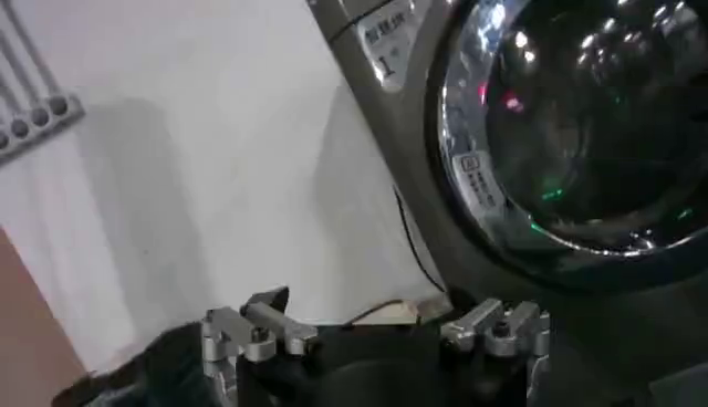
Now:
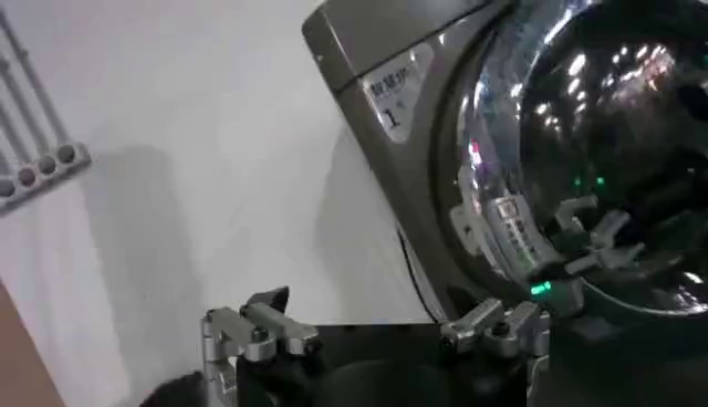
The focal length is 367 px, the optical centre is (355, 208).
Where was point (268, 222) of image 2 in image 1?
[265, 179]
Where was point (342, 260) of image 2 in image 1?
[339, 217]
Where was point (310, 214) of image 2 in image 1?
[307, 171]
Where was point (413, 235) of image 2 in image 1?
[405, 188]
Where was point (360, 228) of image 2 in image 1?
[357, 186]
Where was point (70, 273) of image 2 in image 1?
[70, 226]
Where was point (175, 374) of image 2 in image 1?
[177, 324]
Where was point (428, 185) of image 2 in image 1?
[422, 138]
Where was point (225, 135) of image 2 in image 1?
[220, 88]
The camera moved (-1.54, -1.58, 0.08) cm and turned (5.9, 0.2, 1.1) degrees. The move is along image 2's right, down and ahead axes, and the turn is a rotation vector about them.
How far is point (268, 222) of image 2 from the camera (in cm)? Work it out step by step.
In image 1: (265, 179)
Lens distortion: small
With the camera's turn undone = (265, 179) rotated by (-5.9, -0.2, -1.1) degrees = (264, 219)
Disparity in x = 264 - 268 = -4 px, too small to triangulate
Depth by eye ≈ 147.1 cm
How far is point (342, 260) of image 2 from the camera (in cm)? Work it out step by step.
In image 1: (339, 217)
Lens distortion: small
With the camera's turn undone = (339, 217) rotated by (-5.9, -0.2, -1.1) degrees = (338, 255)
Disparity in y = 255 - 260 = -5 px, too small to triangulate
Depth by eye ≈ 146.3 cm
